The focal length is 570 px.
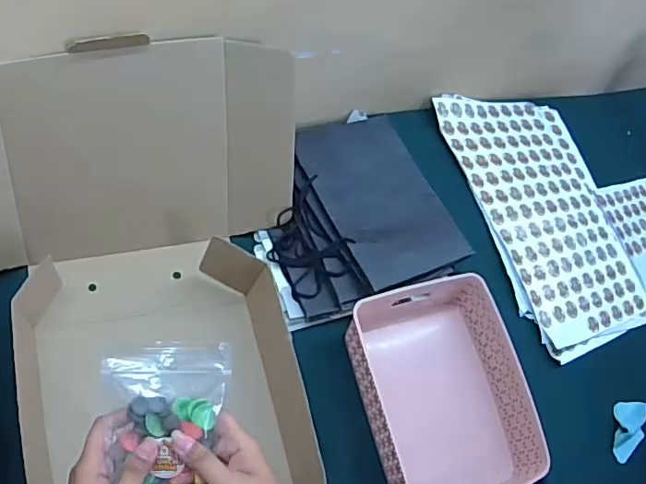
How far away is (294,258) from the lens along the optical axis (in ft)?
2.750

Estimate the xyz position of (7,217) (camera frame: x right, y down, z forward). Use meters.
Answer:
(-0.409, -0.032, 0.657)

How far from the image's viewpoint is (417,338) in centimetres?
83.1

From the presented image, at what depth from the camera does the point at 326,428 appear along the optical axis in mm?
748

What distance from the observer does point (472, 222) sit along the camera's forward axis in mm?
955

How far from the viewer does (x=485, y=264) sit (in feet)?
2.981

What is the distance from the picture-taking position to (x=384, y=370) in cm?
78.5

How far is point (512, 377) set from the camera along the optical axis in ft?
2.613

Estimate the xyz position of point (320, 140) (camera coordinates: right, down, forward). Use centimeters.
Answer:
(-0.1, -16.8, 94.4)

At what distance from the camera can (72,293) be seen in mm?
727

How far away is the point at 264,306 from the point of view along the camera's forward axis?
0.749m

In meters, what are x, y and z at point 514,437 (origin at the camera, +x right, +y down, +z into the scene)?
(0.306, 0.286, 0.793)

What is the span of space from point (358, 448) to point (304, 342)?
169 millimetres

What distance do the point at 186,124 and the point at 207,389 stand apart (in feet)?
1.411
